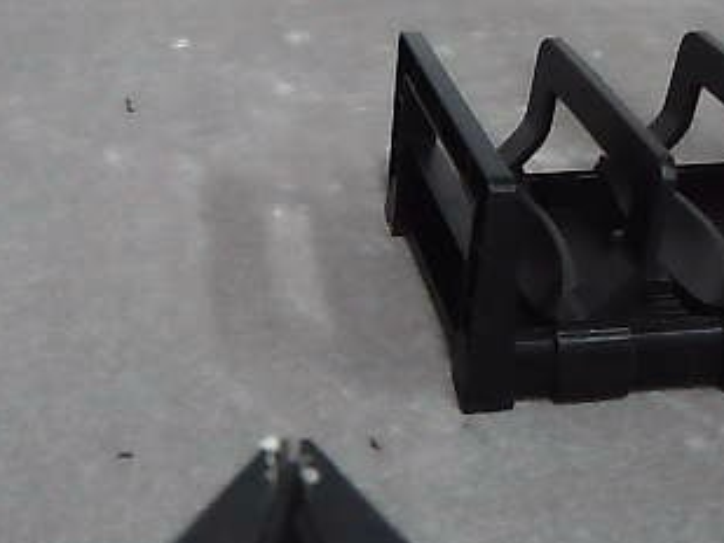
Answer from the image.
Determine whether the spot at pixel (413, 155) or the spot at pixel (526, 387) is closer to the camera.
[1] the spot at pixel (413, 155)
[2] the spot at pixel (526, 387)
[2]
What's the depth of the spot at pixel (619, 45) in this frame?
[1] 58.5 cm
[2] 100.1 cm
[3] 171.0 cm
[1]
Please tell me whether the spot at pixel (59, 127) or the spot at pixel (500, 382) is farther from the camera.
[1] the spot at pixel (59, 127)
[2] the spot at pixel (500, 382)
[1]
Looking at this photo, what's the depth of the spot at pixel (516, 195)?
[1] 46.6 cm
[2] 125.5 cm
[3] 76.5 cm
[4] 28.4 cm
[4]
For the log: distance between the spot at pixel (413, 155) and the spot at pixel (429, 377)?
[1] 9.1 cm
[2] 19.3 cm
[1]
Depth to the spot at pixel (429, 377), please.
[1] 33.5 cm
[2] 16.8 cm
[1]
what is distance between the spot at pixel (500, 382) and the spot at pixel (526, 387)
1.0 cm.
